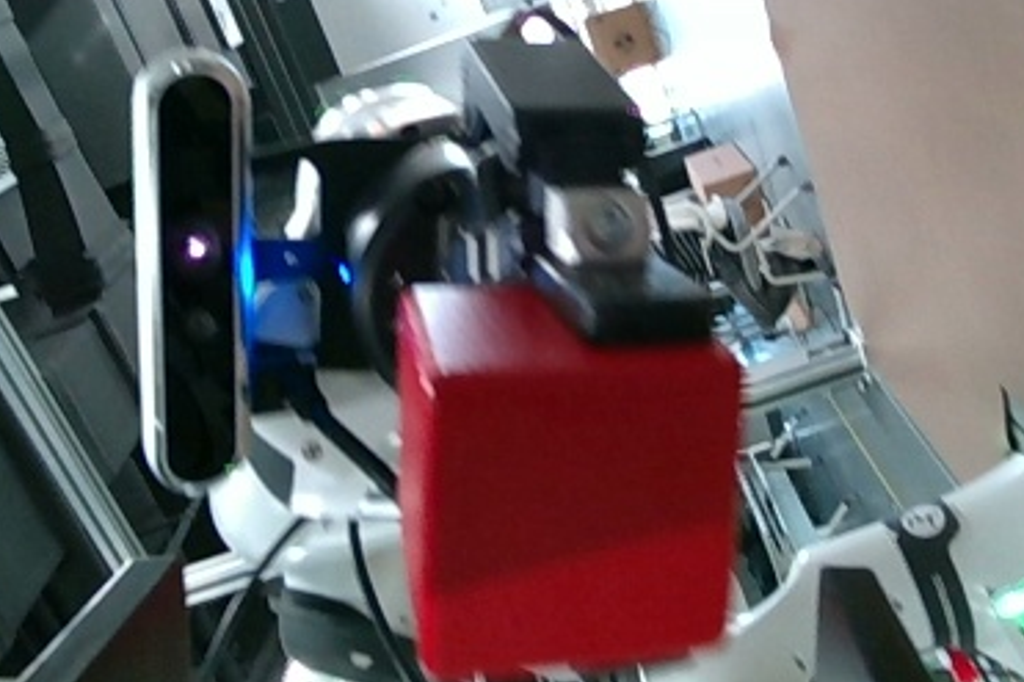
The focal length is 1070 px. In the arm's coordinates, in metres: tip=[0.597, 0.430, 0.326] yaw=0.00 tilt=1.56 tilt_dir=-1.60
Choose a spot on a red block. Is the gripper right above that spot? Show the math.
Red block: at (567, 470)
Where the gripper would land: right of the picture
Error right in the picture ≈ -0.019 m
Error up in the picture ≈ 0.014 m
Picture right, in the arm's axes = (cos(yaw), sin(yaw)) = (cos(0.00), sin(0.00)) = (1.000, 0.000)
Picture up, in the arm's axes = (-sin(yaw), cos(yaw)) = (0.000, 1.000)
Move = error right · picture right + error up · picture up = -0.019 · (1.000, 0.000) + 0.014 · (0.000, 1.000) = (-0.019, 0.014) m
New position = tip + move = (0.597, 0.430) + (-0.019, 0.014) = (0.578, 0.444) m
Distance to move = √((-0.019)² + 0.014²) = 0.024 m
Lined up (within 0.02 m)? 0.024 ≥ 0.02, so no
